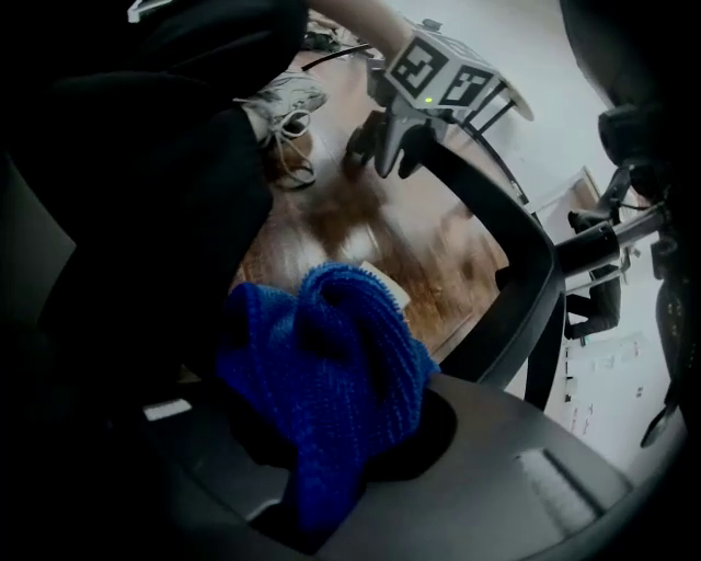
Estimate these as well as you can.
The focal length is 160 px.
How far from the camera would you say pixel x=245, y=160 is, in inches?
Close to 5.0 inches.

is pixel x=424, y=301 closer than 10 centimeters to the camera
No.

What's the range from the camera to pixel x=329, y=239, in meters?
That's 0.201 meters.

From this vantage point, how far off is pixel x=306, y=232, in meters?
0.192 meters or so.

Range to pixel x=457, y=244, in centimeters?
Maybe 31.2 centimeters.

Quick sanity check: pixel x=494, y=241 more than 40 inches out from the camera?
No.

